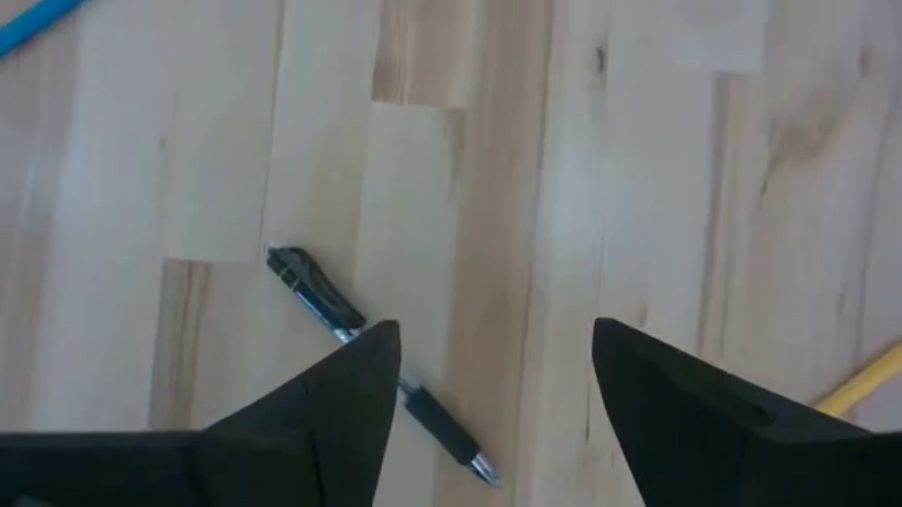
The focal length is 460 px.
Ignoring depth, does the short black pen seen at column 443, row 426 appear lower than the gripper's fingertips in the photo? Yes.
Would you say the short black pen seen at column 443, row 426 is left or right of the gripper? Pretty sure it's left.
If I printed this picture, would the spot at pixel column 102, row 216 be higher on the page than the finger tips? Yes.
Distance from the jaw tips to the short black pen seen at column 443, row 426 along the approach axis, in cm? Approx. 6.4cm.
